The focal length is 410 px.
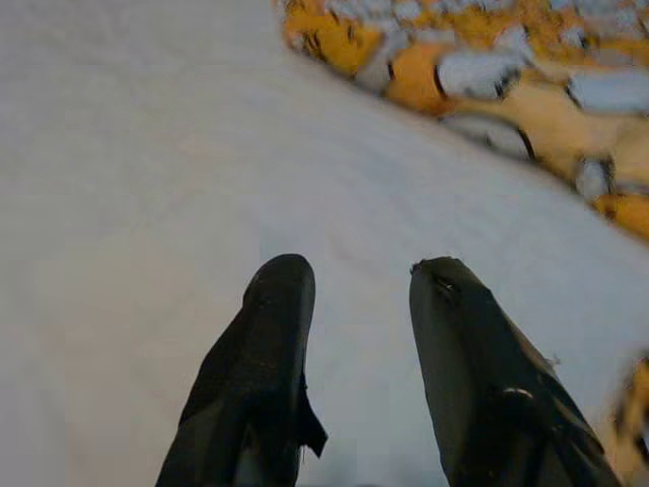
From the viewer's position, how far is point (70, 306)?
295 mm

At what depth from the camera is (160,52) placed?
2.046 ft

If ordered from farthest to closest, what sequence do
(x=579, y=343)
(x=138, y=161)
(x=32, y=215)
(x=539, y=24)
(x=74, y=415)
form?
(x=539, y=24) > (x=138, y=161) > (x=32, y=215) > (x=579, y=343) > (x=74, y=415)

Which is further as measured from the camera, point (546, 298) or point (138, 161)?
point (138, 161)

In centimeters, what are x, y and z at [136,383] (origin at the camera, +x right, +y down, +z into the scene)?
(-12.1, 8.7, 26.1)

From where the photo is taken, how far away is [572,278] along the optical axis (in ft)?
1.09

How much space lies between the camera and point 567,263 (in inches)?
13.52

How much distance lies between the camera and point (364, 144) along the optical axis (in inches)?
18.10

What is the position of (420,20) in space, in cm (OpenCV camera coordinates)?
(16.8, -40.2, 73.2)

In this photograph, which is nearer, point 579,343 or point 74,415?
point 74,415

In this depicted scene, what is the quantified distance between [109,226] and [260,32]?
19.06 inches

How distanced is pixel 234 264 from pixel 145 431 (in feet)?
0.44

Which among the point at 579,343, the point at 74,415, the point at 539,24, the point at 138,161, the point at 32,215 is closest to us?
the point at 74,415

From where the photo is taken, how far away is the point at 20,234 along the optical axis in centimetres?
34.2

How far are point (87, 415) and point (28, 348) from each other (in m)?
0.07

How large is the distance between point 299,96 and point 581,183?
0.34 m

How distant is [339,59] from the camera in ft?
1.80

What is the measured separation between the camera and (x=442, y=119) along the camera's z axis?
0.49 meters

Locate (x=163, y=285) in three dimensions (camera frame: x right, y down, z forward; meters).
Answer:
(-0.123, 0.031, 0.313)

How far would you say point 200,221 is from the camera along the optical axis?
14.27 inches

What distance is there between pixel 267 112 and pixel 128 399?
36.2cm

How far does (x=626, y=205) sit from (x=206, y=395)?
43.5 centimetres

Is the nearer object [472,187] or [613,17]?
[472,187]
